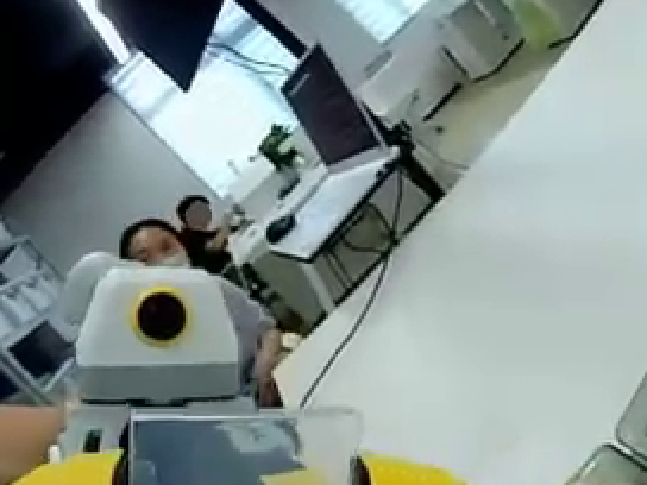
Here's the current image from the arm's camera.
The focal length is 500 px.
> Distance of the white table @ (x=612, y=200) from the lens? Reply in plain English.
It's roughly 0.48 m from the lens.
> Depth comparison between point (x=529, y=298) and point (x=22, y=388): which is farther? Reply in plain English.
Point (x=22, y=388).
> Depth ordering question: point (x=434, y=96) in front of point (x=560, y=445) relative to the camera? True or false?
False
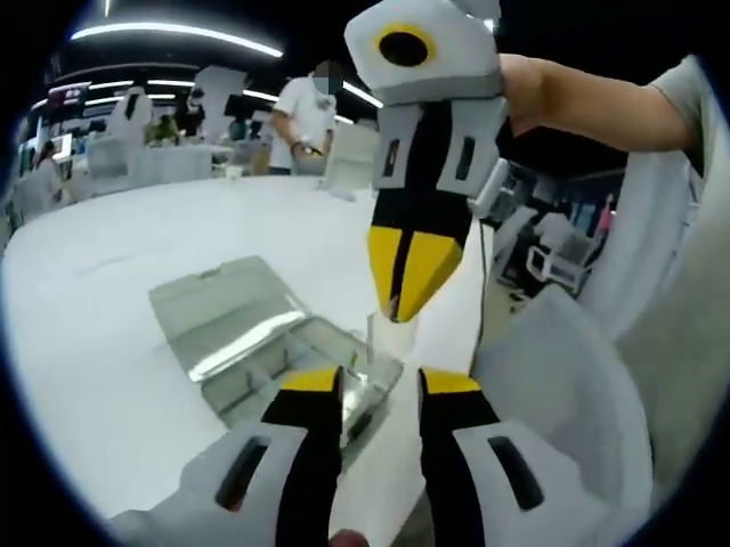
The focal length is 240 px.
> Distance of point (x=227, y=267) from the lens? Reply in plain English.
It's roughly 0.26 m from the lens.
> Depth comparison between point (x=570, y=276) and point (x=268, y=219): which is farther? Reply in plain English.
Point (x=570, y=276).
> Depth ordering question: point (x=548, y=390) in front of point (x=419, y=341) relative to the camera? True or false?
True
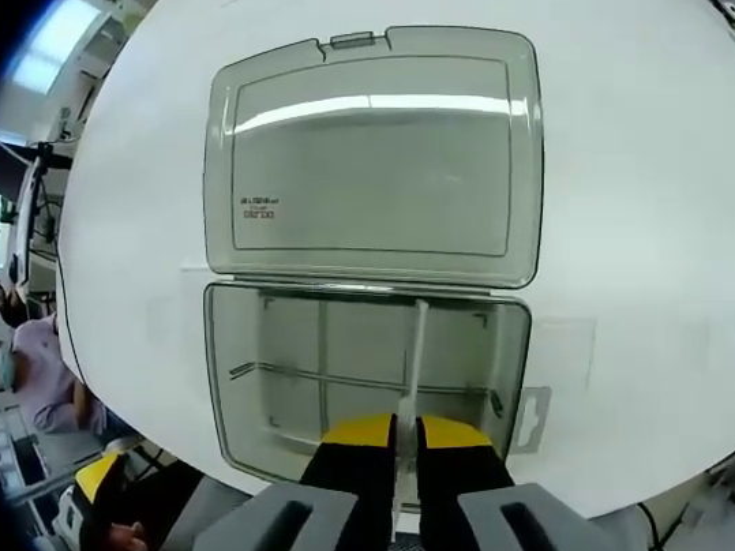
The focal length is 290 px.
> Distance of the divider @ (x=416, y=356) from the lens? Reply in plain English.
It's roughly 0.16 m from the lens.
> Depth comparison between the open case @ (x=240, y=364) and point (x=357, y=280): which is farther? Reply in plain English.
The open case @ (x=240, y=364).
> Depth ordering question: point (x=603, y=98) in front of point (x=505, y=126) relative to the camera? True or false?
False
